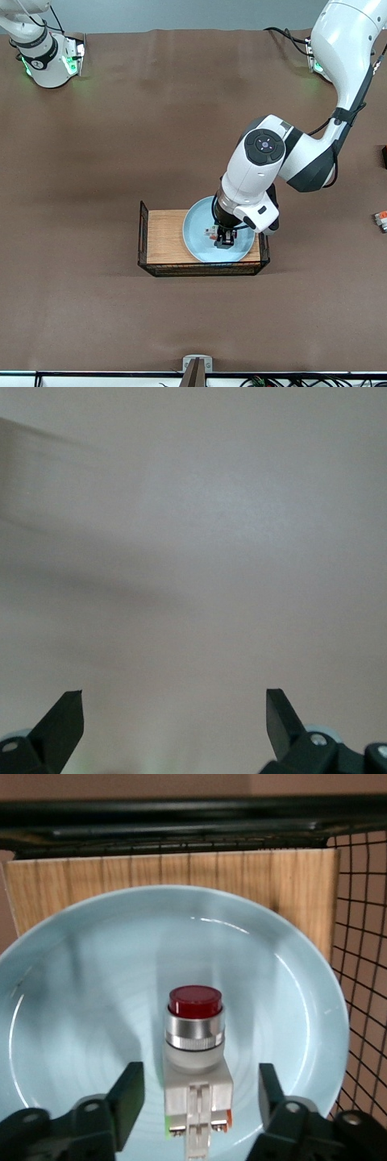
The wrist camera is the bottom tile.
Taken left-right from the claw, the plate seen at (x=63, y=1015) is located 0.063 metres to the left.
